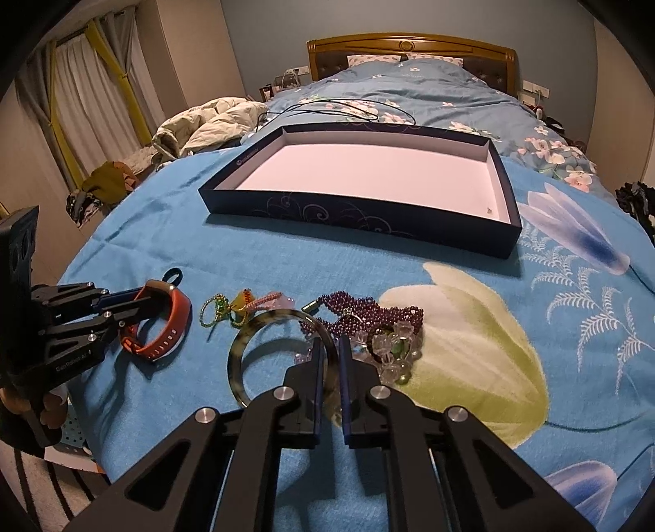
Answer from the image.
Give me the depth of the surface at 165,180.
approx. 372 millimeters
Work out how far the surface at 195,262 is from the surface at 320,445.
approx. 182 millimeters
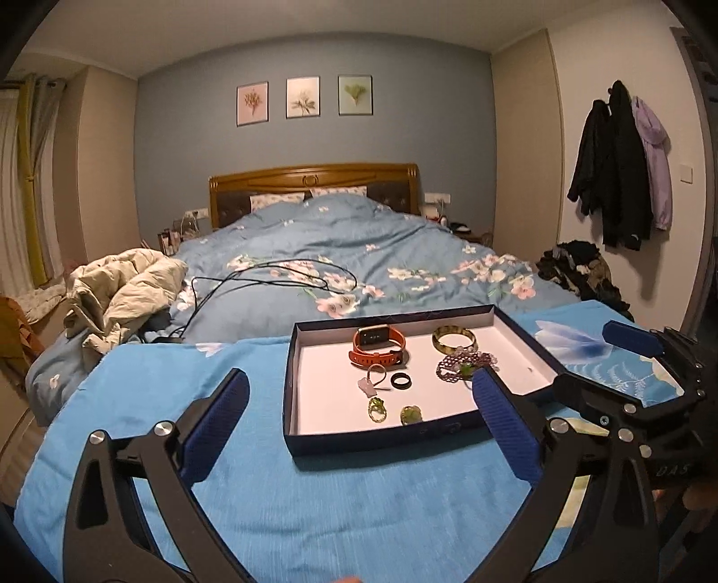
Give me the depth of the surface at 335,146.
approx. 2129 millimeters
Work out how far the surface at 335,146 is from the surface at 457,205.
approx. 1250 millimeters
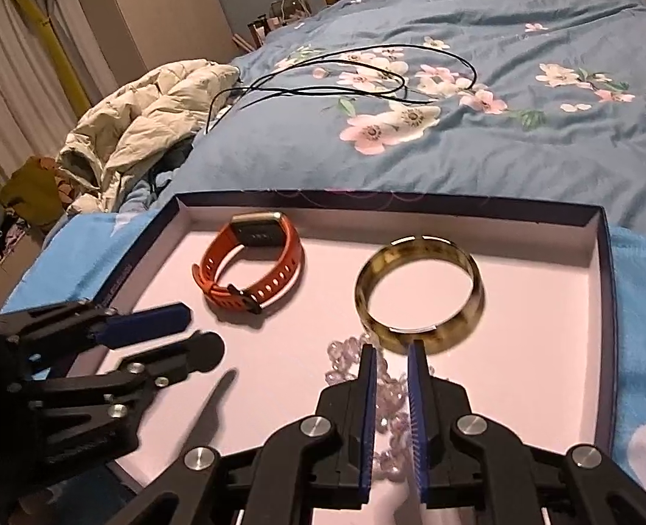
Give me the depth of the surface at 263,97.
approx. 571 millimeters
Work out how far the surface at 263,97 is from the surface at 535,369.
approx. 573 millimeters
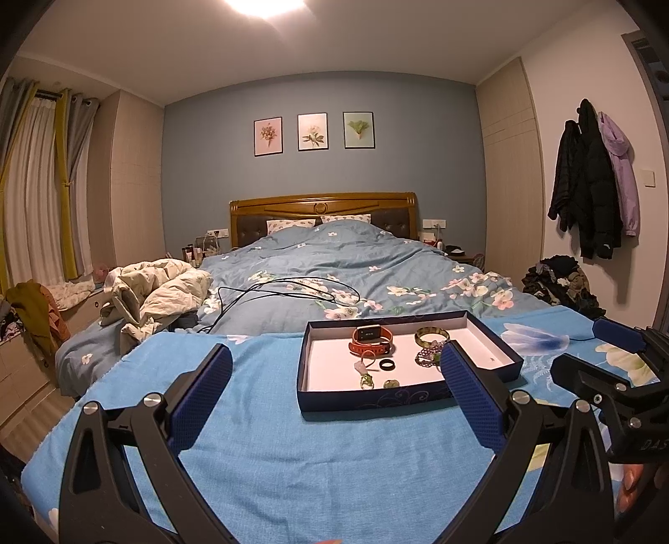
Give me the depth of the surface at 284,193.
approx. 2421 millimeters
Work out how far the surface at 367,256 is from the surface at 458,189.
approx. 1636 millimeters
